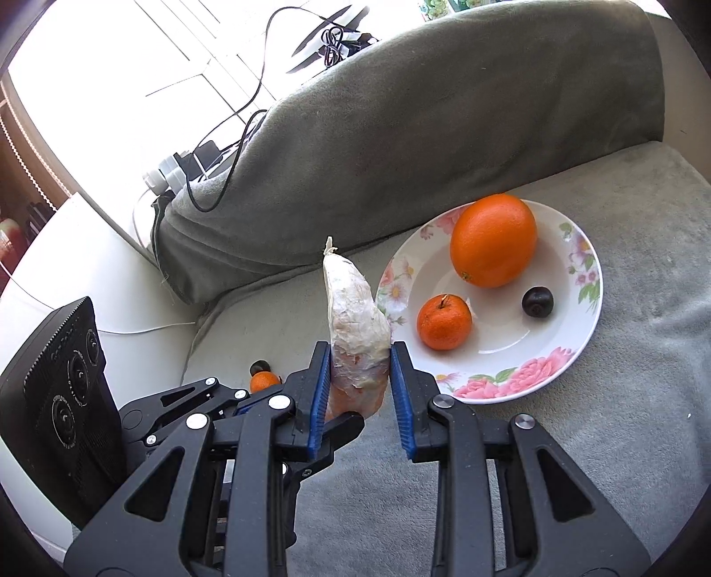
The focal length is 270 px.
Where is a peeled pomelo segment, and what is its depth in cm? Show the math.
Pixel: (356, 320)
Edges: (329, 329), (389, 328)
Apparent size = √((389 - 329)² + (329 - 328)²) = 60 px
Physical size ≈ 2.6 cm
Depth = focal length × physical size / apparent size = 270 × 2.6 / 60 = 11.7 cm
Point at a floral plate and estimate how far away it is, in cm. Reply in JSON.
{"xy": [587, 311], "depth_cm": 12.4}
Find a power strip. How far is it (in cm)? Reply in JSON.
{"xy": [173, 173], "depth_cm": 31.7}
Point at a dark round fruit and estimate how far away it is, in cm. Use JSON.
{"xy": [537, 302], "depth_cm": 15.7}
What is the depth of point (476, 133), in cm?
21.9
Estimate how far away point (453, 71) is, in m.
0.174
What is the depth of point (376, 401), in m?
0.123
